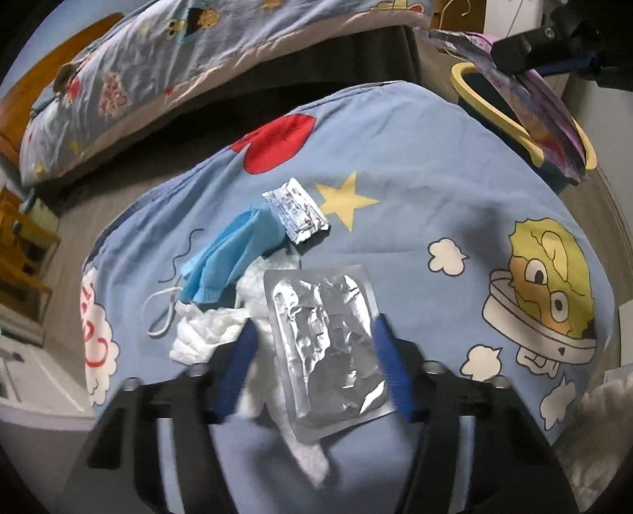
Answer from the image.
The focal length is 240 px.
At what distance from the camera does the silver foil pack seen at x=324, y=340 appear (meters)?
0.120 meters
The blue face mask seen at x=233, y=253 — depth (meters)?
0.141 meters
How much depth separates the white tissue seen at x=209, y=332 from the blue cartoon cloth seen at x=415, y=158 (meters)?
0.059 meters
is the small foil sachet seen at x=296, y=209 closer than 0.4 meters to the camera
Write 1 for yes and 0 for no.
1
